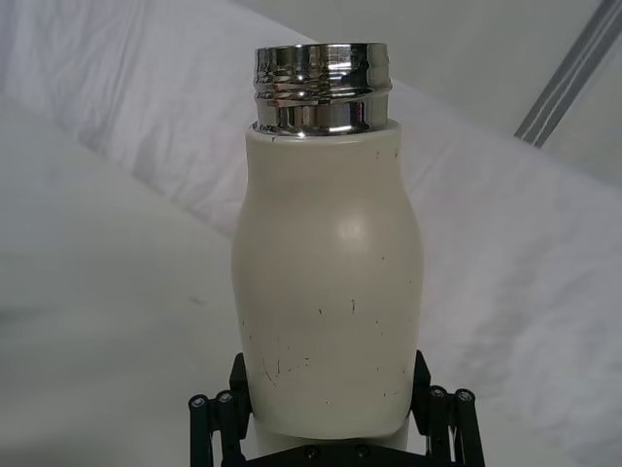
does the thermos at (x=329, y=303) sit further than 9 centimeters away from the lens yep
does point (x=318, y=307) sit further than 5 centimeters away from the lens yep
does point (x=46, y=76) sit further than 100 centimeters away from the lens nope
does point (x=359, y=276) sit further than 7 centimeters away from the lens yep
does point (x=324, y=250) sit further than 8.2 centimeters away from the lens yep
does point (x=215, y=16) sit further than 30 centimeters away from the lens yep
